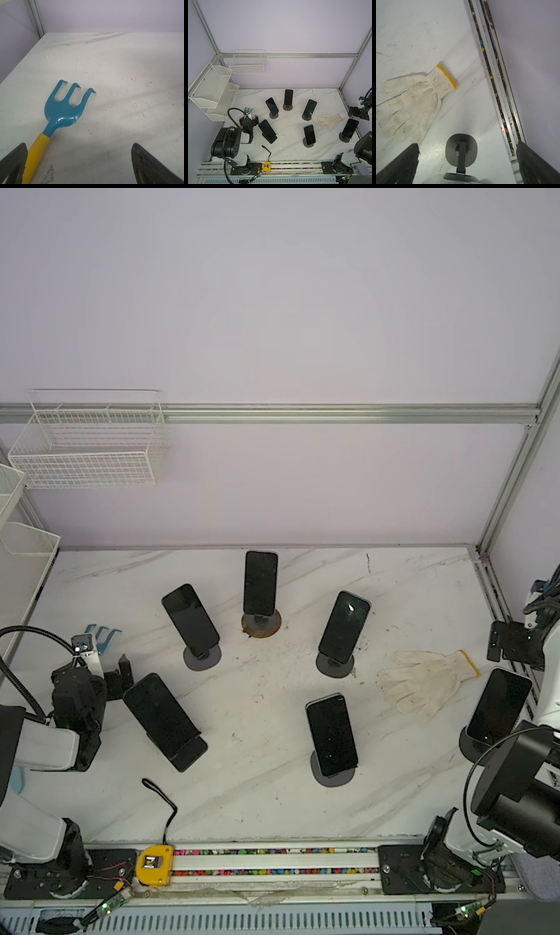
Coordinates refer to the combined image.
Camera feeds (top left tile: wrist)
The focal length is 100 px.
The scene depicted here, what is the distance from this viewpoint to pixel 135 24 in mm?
380

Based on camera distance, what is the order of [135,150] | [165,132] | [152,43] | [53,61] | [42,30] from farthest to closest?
[42,30]
[152,43]
[53,61]
[165,132]
[135,150]

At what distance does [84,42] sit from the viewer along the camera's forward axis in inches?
13.23

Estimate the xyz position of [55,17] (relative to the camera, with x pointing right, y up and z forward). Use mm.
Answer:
(-143, 273, 386)

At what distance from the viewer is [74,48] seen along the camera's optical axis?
31.2 centimetres

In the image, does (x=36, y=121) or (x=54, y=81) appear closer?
(x=36, y=121)

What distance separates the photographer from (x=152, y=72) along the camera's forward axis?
24.1 cm

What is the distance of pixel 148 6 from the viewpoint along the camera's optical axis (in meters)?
0.343

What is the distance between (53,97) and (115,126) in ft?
0.366

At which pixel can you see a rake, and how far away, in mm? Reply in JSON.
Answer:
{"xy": [62, 108], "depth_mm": 160}

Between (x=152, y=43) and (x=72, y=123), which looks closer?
(x=72, y=123)

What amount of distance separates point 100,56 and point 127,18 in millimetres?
199

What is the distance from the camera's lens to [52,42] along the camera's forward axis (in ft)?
1.105

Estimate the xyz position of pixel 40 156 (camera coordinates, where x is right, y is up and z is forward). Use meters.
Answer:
(-0.065, -0.076, 0.125)

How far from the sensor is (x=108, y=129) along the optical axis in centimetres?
16.1

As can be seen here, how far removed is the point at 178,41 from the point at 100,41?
0.218 meters

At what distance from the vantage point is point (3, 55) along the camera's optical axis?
0.888ft

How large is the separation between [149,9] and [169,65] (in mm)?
211
